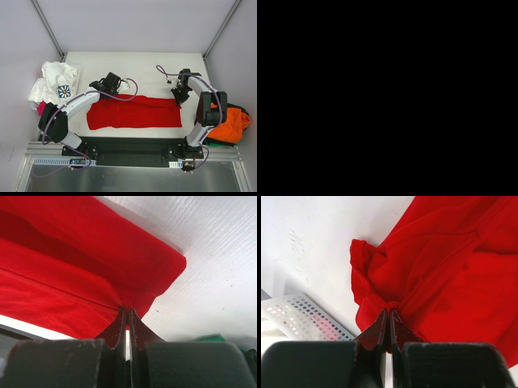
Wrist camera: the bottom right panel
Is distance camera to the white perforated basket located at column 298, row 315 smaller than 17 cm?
Nope.
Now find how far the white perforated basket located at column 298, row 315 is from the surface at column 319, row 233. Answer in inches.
6.9
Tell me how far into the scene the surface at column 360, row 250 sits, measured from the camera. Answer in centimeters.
22.3
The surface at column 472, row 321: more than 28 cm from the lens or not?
Nope.
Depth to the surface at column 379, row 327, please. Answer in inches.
3.8
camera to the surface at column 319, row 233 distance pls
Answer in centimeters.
27.6
